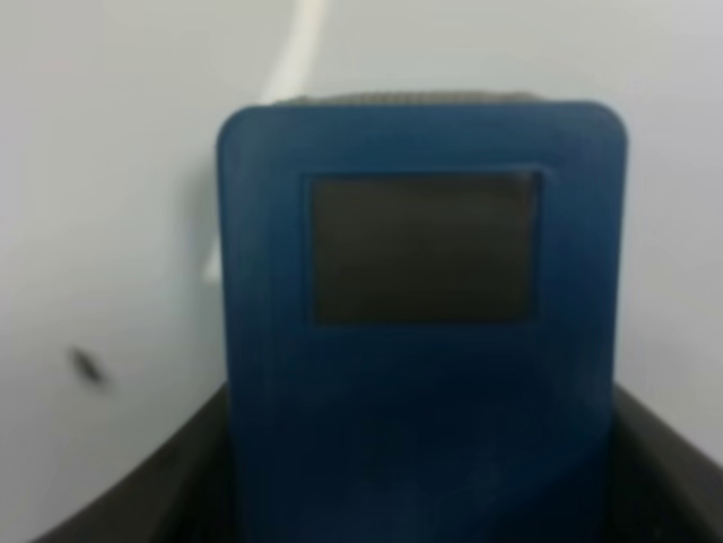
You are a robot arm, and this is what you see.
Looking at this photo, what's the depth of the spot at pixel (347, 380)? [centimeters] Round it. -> I'd say 9 centimeters.
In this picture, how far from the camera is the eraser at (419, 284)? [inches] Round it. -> It's about 3 inches away.
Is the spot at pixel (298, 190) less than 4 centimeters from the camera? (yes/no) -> No
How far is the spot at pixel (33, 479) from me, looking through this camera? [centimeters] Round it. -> Somewhere near 14 centimeters.
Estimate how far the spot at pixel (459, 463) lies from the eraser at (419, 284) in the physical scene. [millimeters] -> 25 millimeters
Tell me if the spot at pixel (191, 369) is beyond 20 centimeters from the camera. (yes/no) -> No
